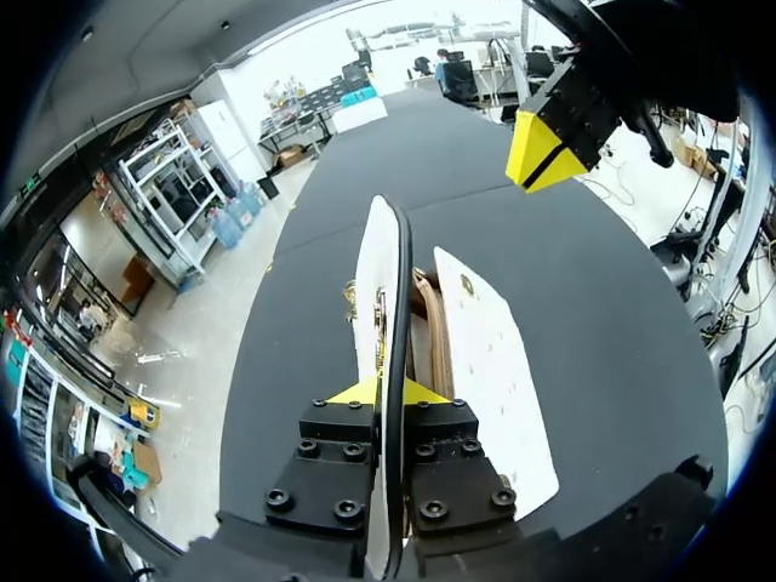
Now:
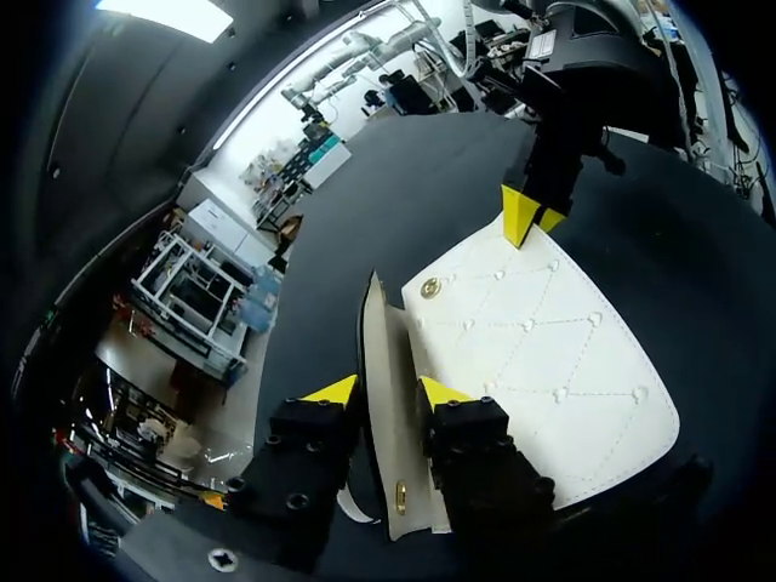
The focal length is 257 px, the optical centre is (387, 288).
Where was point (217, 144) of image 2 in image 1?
[253, 51]
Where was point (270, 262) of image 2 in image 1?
[260, 181]
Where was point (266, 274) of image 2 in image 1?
[251, 192]
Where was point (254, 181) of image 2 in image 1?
[273, 97]
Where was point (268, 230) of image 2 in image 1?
[268, 149]
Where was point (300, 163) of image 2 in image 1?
[325, 96]
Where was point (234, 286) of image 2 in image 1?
[216, 194]
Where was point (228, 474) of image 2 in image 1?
[156, 383]
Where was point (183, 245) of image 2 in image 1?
[182, 139]
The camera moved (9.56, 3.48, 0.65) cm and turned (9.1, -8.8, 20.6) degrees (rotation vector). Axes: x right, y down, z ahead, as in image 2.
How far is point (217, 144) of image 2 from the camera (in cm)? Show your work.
Same point in image 1: (253, 51)
Lens distortion: too large to triangulate
Depth by eye ~ 427.5 cm
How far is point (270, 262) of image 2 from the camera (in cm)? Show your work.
Same point in image 1: (260, 181)
Lens distortion: too large to triangulate
Depth by eye ~ 390.1 cm
